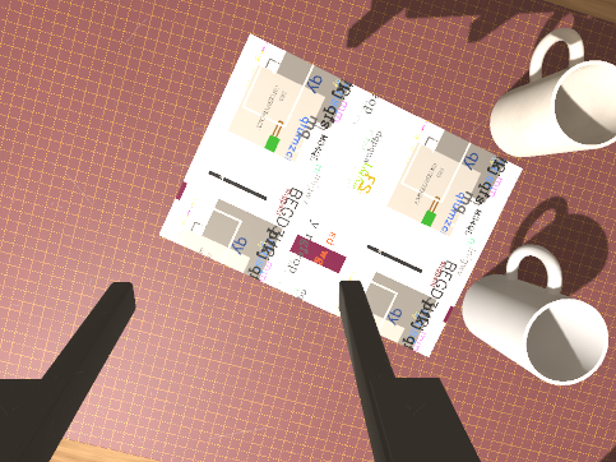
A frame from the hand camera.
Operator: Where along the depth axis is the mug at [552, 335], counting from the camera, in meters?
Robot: 0.420 m
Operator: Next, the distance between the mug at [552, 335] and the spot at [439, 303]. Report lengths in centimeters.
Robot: 10.0 cm
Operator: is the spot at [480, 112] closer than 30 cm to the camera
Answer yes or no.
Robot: No
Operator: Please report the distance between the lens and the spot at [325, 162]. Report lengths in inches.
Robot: 16.7 in
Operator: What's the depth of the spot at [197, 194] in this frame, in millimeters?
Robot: 410 mm
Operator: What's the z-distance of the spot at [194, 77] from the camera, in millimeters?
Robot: 400 mm
